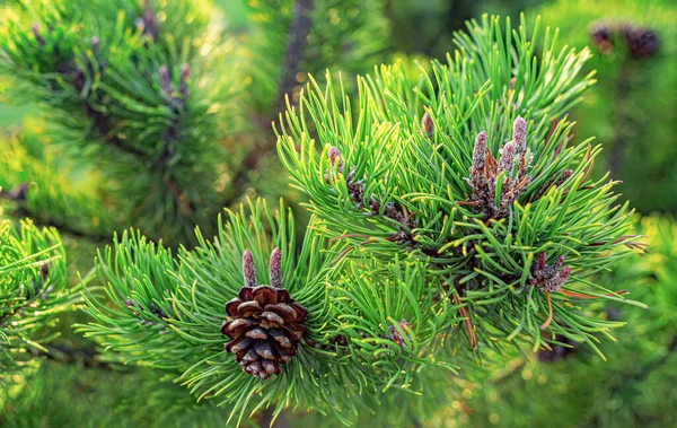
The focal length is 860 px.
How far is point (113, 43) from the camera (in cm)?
47.4
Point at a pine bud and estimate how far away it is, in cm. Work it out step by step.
Position in the image: (275, 269)
Edge pixels: (275, 249), (275, 287)
Apparent size = 287 − 249 = 38 px
Real size ≈ 1.6 cm
Distance = focal length × real size / apparent size = 860 × 1.6 / 38 = 36.2 cm
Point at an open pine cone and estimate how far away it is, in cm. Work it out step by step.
Position in the image: (263, 322)
Edge pixels: (264, 378), (273, 250)
Apparent size = √((273 − 264)² + (378 − 250)²) = 128 px
Real size ≈ 5.3 cm
Distance = focal length × real size / apparent size = 860 × 5.3 / 128 = 35.6 cm
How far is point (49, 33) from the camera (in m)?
0.450
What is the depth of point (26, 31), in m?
0.450
